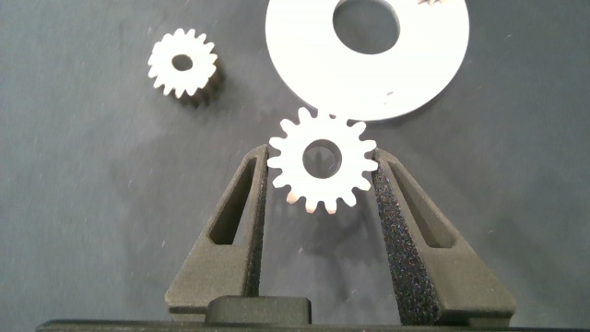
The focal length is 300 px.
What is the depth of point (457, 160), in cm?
20.3
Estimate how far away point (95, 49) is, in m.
0.212
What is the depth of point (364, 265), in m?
0.194
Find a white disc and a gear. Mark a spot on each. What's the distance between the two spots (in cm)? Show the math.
White disc: pixel (365, 87), depth ≈ 20.2 cm
Gear: pixel (324, 132), depth ≈ 11.4 cm
Offset across the image ≈ 5.4 cm
Depth offset = 20.2 - 11.4 = 8.8 cm
Distance = sqrt(offset across the image^2 + depth offset^2) = sqrt(5.4^2 + 8.8^2) = 10.3 cm
